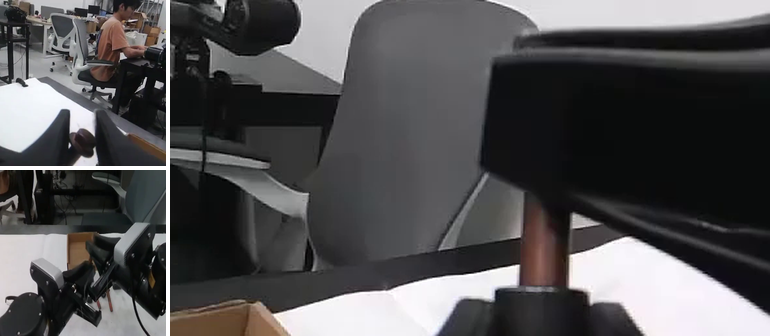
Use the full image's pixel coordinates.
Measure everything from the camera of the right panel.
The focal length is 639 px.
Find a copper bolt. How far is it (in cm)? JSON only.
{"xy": [541, 240], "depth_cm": 11.6}
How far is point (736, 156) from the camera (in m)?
0.101
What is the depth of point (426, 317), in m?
0.549
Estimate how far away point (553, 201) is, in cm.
11.1
